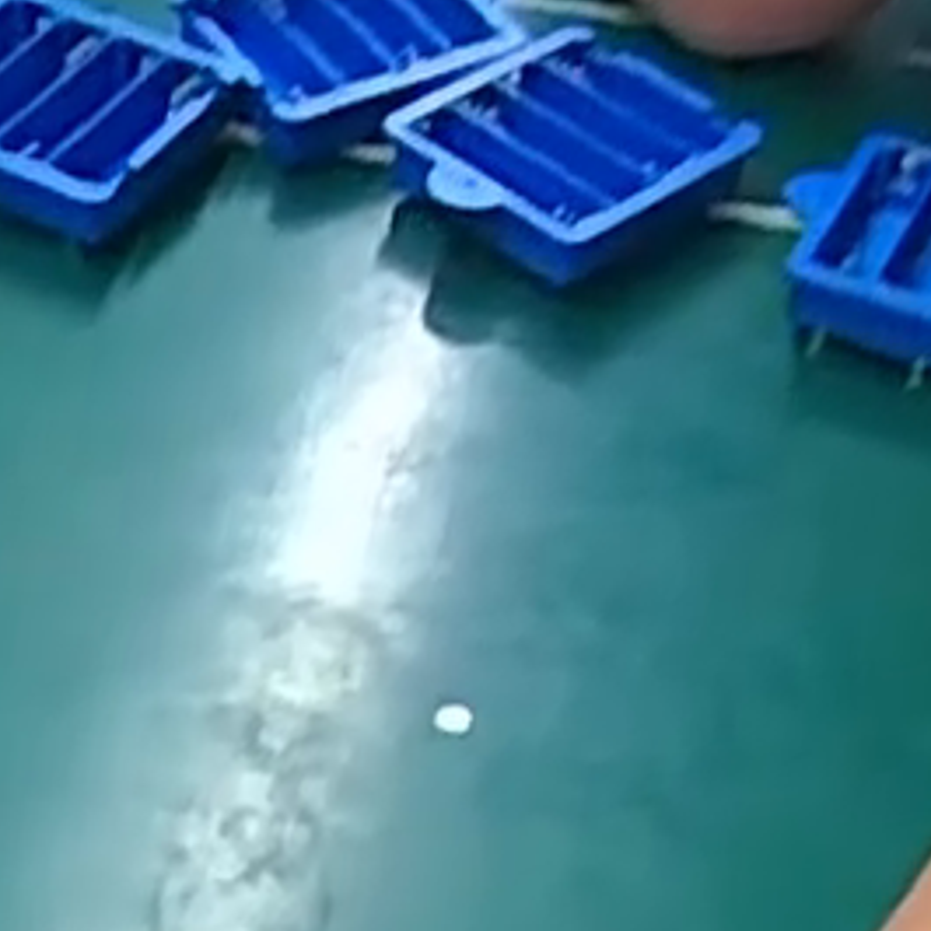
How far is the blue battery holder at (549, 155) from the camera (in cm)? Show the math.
Edge pixels: (385, 124), (760, 141)
Real size ≈ 8.9 cm
Size in pixels = √((760 - 385)² + (141 - 124)²) = 375 px
Focal length ≈ 2300 px
Distance = focal length · real size / size in pixels = 2300 · 8.9 / 375 = 54.6 cm
